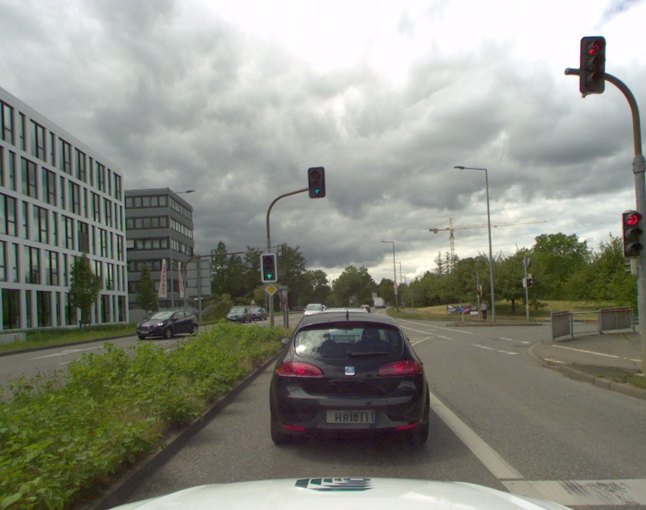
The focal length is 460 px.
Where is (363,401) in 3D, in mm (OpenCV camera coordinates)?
(405, 1443, 4474)

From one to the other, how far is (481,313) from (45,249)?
126 ft

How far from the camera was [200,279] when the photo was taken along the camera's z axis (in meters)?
42.5

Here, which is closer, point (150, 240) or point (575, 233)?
point (575, 233)

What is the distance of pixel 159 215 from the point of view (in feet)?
244

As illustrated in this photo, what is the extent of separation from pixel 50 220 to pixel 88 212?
6.89m

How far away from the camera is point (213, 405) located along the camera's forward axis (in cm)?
616

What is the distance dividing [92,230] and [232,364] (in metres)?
46.2

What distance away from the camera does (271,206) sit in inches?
740

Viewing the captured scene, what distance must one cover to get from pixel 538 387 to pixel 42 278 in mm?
41055

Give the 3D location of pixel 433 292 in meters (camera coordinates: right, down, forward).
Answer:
(18.46, 6.48, 76.71)

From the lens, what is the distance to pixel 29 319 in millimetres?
36827

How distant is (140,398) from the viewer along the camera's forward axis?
5878 millimetres

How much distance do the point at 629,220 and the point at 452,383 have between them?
4365 mm

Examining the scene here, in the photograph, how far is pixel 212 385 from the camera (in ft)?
21.8

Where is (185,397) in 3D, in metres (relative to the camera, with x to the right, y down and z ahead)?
(-1.63, 1.68, 5.35)

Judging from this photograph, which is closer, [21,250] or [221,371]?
[221,371]

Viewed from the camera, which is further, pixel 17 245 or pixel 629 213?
pixel 17 245

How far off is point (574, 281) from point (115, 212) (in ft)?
170

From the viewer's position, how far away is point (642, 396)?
6970 millimetres

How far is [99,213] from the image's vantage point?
165 ft

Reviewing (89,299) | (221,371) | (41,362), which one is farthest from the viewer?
(89,299)

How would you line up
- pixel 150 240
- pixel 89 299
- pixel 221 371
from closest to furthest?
pixel 221 371 < pixel 89 299 < pixel 150 240
